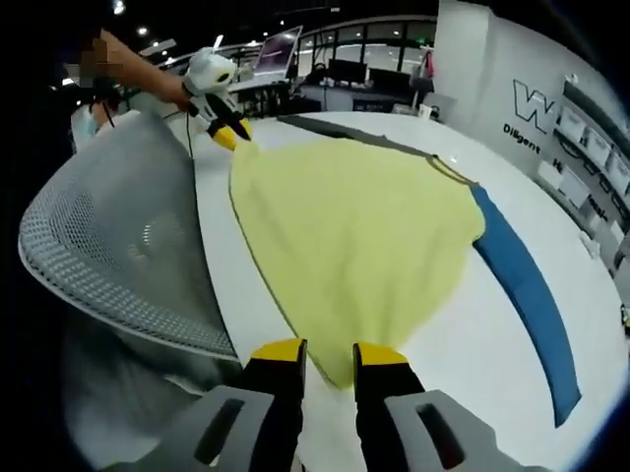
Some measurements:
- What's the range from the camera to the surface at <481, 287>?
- 17.8cm
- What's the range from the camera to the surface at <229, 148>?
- 29.2cm
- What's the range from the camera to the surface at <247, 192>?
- 26.2cm
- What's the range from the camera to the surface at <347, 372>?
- 12.4cm
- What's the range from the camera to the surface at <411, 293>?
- 16.8cm
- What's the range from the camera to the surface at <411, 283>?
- 17.5cm
